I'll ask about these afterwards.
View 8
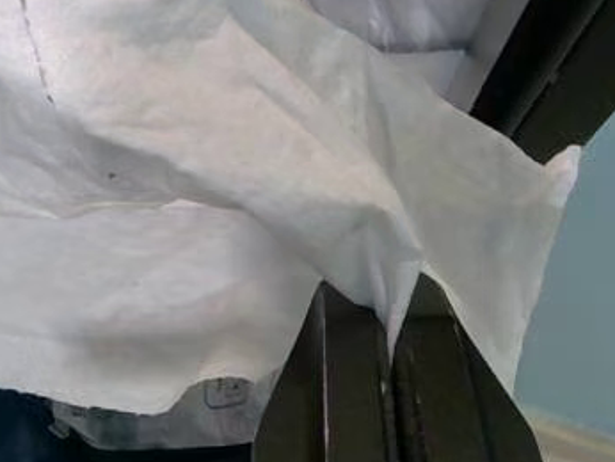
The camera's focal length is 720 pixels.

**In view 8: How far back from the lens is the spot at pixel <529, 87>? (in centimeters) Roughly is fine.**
25

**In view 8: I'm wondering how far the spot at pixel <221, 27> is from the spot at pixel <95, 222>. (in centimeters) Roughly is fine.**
4

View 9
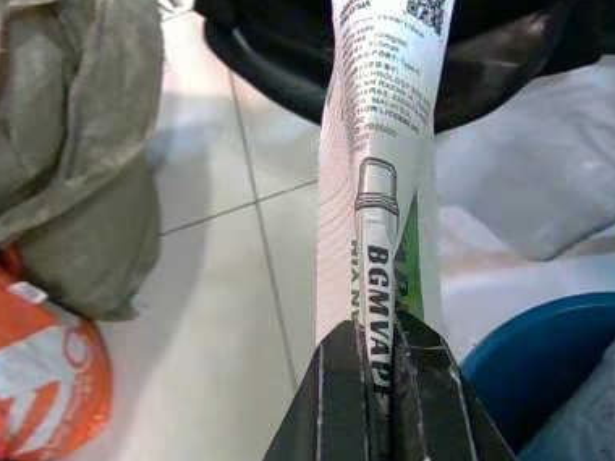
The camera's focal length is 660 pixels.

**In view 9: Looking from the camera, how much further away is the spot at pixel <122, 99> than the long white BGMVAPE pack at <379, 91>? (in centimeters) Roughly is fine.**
81

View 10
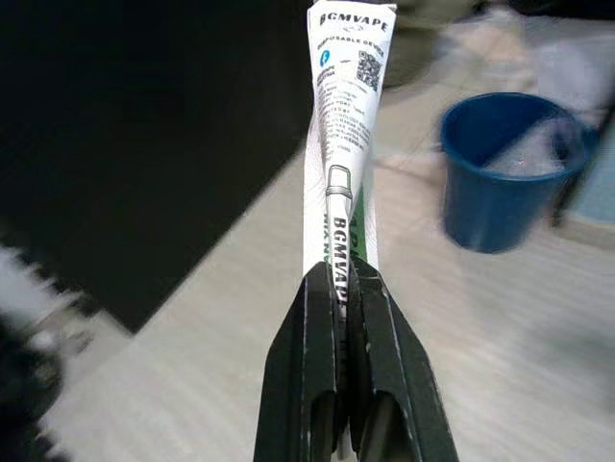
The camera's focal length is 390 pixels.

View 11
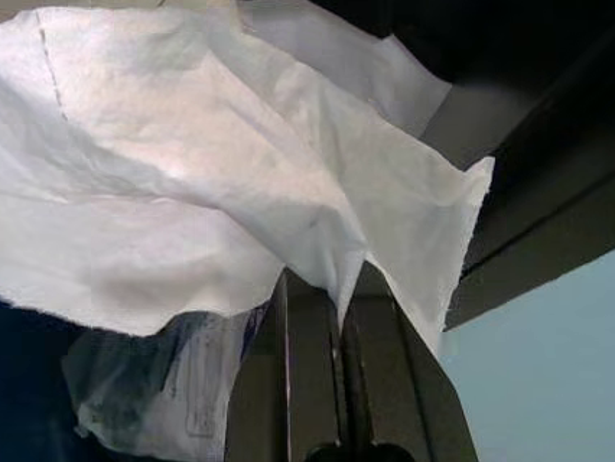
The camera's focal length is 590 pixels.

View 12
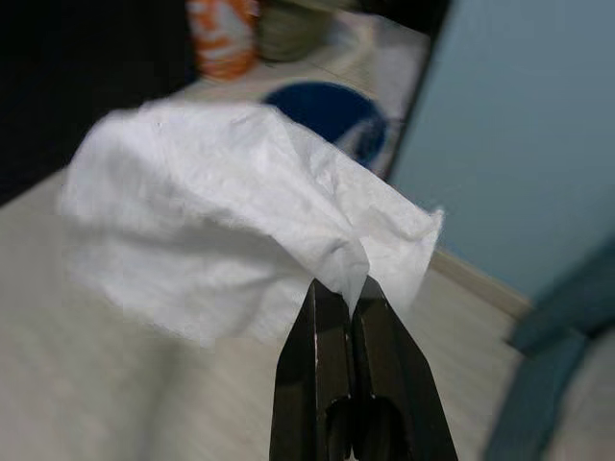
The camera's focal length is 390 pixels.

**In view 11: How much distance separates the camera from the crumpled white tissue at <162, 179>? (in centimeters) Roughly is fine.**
10

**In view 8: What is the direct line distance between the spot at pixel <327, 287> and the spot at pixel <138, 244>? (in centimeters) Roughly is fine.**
5

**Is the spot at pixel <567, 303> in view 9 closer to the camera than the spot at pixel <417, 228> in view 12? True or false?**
false

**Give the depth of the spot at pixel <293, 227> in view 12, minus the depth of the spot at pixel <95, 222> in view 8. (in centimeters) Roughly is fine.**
-3

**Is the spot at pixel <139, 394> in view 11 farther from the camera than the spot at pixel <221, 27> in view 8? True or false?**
true

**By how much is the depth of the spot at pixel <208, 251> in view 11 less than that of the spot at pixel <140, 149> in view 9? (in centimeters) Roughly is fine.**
81

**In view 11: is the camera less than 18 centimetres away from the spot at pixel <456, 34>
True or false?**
false

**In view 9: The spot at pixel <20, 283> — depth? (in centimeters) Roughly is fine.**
80

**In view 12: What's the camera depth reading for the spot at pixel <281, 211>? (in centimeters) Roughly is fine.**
10

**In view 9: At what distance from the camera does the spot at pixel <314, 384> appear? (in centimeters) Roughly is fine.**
8

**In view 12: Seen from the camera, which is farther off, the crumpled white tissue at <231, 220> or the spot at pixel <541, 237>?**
spot at pixel <541, 237>

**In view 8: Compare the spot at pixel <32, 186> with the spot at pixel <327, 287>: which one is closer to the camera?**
spot at pixel <327, 287>

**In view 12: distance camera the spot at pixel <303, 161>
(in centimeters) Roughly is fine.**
13

